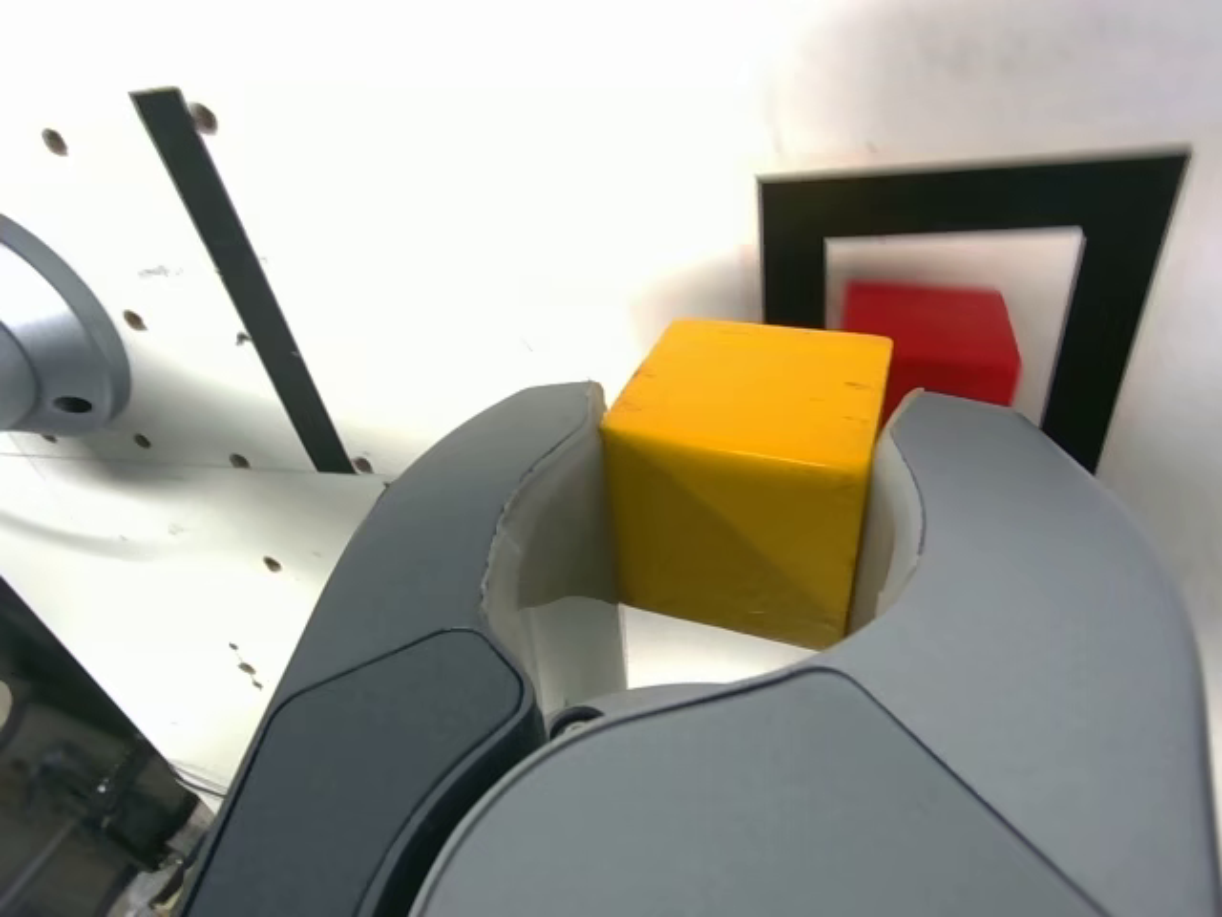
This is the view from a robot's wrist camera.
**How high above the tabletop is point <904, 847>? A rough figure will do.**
It's 18 centimetres up.

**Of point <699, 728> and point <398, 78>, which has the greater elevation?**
Point <699, 728> is higher.

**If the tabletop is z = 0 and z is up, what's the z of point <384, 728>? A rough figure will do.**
It's 17 centimetres up.

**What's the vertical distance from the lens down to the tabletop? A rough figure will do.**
The camera is at 20 centimetres.

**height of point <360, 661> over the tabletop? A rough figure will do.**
It's 17 centimetres up.

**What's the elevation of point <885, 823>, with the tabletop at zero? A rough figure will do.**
It's 18 centimetres up.

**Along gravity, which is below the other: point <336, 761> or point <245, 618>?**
It's point <245, 618>.

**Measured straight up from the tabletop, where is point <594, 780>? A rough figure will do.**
It's 18 centimetres up.

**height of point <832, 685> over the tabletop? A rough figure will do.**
Its height is 16 centimetres.

